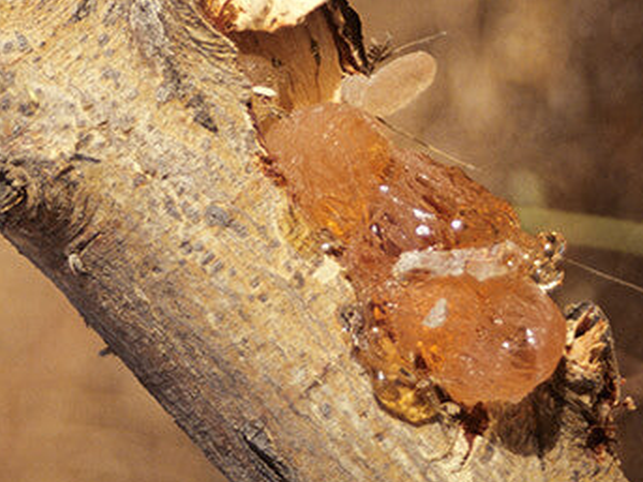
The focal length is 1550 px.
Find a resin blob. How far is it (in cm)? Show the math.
Position in the image: (424, 265)
Endpoints: (300, 111), (525, 392)
Apparent size = √((525 − 300)² + (392 − 111)²) = 360 px
Actual size ≈ 3.7 cm
Distance from the camera = focal length × actual size / apparent size = 1550 × 3.7 / 360 = 15.9 cm
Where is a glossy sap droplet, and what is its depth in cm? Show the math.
Position in the image: (478, 334)
Endpoints: (385, 310), (561, 353)
Apparent size = √((561 − 385)² + (353 − 310)²) = 181 px
Actual size ≈ 1.8 cm
Distance from the camera = focal length × actual size / apparent size = 1550 × 1.8 / 181 = 15.4 cm
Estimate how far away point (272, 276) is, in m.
0.156
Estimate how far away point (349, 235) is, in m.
0.163
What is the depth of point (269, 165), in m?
0.160
